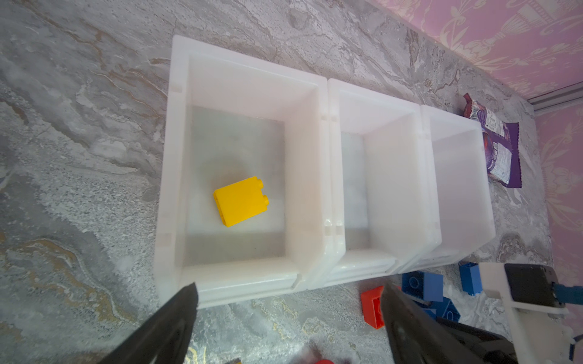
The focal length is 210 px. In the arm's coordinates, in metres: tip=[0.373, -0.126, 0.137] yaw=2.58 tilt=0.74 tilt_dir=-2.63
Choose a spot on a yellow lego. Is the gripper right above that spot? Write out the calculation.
Yellow lego: pixel (241, 201)
Going straight down, the gripper lands at: (237, 252)
Offset right in the picture ≈ -0.004 m
Offset up in the picture ≈ 0.046 m
Picture right, in the arm's axes = (cos(yaw), sin(yaw)) = (cos(2.58), sin(2.58)) = (-0.846, 0.533)
Picture up, in the arm's axes = (-sin(yaw), cos(yaw)) = (-0.533, -0.846)
Move = offset right × picture right + offset up × picture up = -0.004 × (-0.846, 0.533) + 0.046 × (-0.533, -0.846) = (-0.021, -0.041) m
Target = tip + move = (0.373, -0.126) + (-0.021, -0.041) = (0.352, -0.167) m
Distance to move = √((-0.021)² + (-0.041)²) = 0.046 m
Lined up (within 0.02 m)? 0.046 ≥ 0.02, so no
